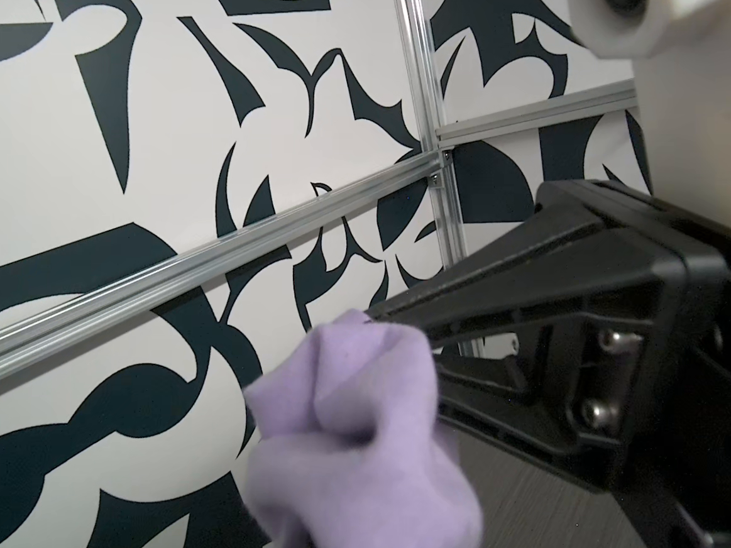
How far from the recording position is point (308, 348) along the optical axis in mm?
115

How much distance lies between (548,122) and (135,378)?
0.583 m

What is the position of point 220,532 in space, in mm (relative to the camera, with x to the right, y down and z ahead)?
(-171, 285, 486)

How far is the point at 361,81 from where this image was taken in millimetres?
606

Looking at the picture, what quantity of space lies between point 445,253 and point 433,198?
9.9 centimetres

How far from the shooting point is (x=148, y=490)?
1.398 feet

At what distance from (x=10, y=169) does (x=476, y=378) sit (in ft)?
1.284

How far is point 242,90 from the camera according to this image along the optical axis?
47.0cm

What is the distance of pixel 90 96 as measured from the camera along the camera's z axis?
0.365 meters

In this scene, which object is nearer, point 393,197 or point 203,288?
point 203,288

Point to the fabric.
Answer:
(356, 455)

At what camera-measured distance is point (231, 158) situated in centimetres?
46.6

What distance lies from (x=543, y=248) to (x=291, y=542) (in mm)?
98

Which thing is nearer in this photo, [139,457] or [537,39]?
[139,457]

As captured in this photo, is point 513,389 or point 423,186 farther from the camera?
point 423,186

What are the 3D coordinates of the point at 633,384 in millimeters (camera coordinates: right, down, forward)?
(69, 27, 113)

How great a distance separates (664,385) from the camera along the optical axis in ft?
0.376

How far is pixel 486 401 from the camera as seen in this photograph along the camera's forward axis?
0.135 metres
